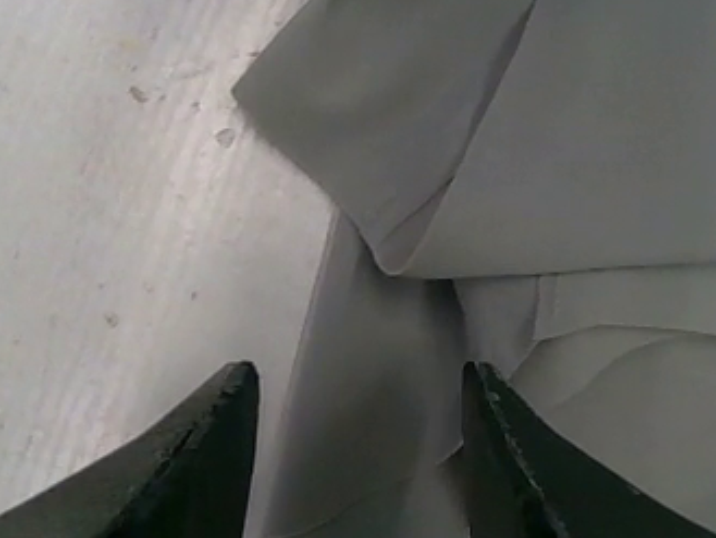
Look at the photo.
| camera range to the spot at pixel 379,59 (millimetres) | 171 |
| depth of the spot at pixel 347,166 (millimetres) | 171 |
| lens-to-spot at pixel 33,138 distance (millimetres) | 167 |
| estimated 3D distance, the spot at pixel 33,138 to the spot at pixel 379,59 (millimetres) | 69 |
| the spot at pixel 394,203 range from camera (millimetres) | 172 |
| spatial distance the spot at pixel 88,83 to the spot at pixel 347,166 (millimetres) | 53 |
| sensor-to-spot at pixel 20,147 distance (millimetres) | 167 |
